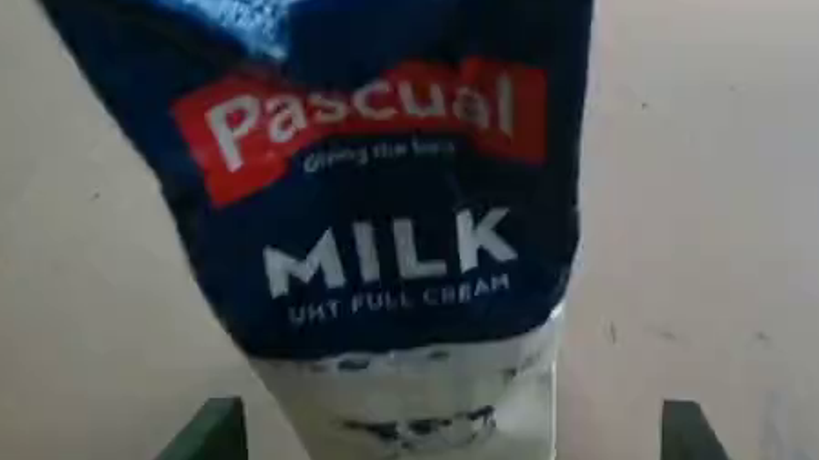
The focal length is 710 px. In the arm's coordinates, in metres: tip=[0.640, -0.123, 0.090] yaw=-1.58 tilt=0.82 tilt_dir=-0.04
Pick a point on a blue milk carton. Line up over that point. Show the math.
Blue milk carton: pixel (367, 139)
Going straight down, the gripper lands at: (459, 407)
Offset right in the image ≈ -0.014 m
Offset up in the image ≈ 0.014 m
Image right, in the arm's axes = (cos(yaw), sin(yaw)) = (cos(-1.58), sin(-1.58)) = (-0.009, -1.000)
Image up, in the arm's axes = (-sin(yaw), cos(yaw)) = (1.000, -0.009)
Move = offset right × image right + offset up × image up = -0.014 × (-0.009, -1.000) + 0.014 × (1.000, -0.009) = (0.014, 0.014) m
Target = tip + move = (0.640, -0.123) + (0.014, 0.014) = (0.654, -0.109) m
Length of the move = √(0.014² + 0.014²) = 0.01980 m
Lined up already (within 0.02 m)? 0.01980 < 0.02, so yes
